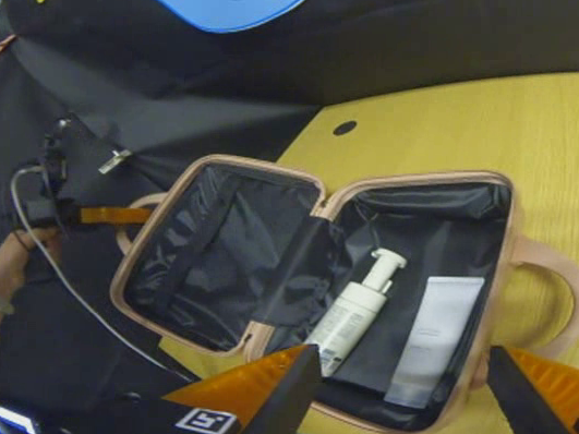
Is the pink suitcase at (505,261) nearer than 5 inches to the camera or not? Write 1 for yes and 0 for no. 0
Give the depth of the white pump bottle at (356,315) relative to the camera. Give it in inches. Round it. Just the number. 13
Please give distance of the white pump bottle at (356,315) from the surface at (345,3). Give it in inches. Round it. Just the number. 22
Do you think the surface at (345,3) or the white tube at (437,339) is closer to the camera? white tube at (437,339)
